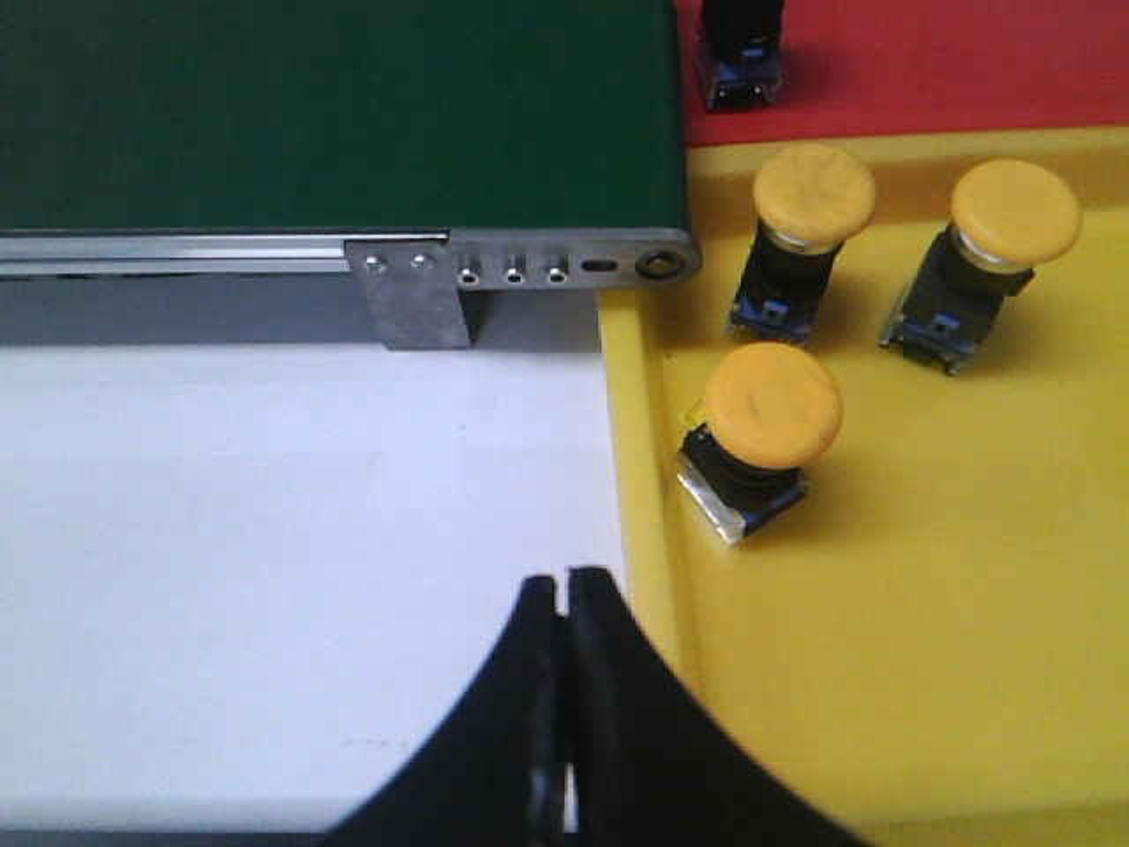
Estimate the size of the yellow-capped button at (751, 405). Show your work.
Actual size ≈ 3.7 cm
Endpoints: (704, 405), (840, 405)
Size in the image = 840 - 704 = 136 px
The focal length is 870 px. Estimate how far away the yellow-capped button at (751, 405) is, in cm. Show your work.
Distance = focal length * actual size / size in the image = 870 * 3.7 / 136 = 23.7 cm
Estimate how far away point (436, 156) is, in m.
0.288
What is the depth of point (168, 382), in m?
0.333
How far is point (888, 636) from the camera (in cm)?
28.5
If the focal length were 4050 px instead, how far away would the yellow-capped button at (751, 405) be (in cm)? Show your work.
Distance = focal length * actual size / size in the image = 4050 * 3.7 / 136 = 110.2 cm
